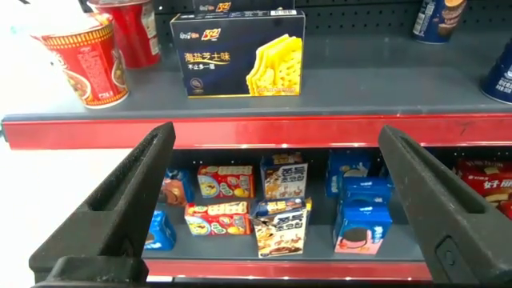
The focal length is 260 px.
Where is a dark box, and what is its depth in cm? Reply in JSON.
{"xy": [237, 54], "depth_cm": 34.5}
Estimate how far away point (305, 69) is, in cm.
43.6
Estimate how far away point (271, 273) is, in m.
0.637
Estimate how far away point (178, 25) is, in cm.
33.1
